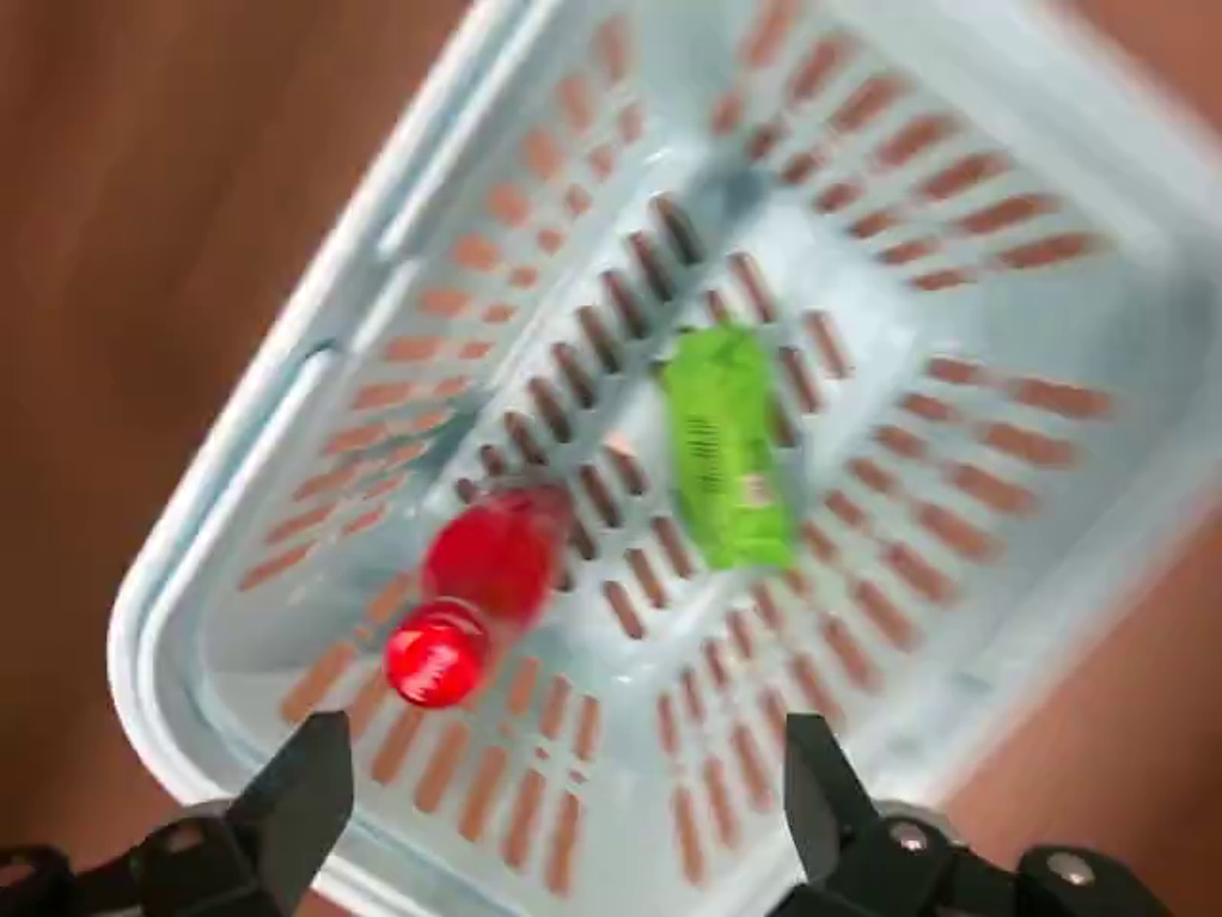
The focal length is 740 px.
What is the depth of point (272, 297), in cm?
37.4
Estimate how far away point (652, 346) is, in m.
0.37
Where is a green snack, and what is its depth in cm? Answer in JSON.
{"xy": [718, 381], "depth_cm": 32.5}
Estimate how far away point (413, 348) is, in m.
0.25
